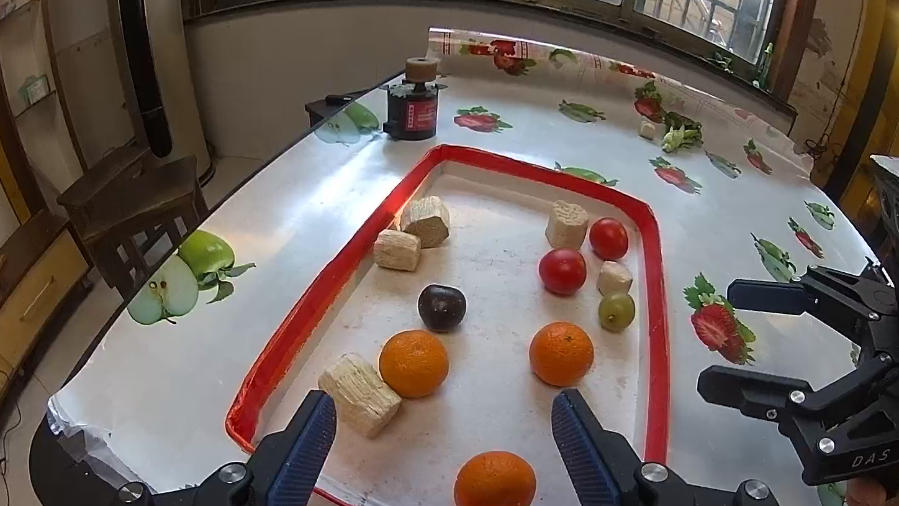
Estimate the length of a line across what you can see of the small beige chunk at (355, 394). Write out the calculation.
Real size ≈ 3.8 cm
Edge pixels: (331, 366), (383, 426)
Size in pixels = √((383 - 331)² + (426 - 366)²) = 79 px
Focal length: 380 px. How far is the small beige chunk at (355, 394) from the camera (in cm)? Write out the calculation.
Depth = focal length × real size / size in pixels = 380 × 3.8 / 79 = 18.3 cm
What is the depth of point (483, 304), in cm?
24.7
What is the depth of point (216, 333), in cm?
21.3
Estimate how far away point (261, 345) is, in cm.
21.3
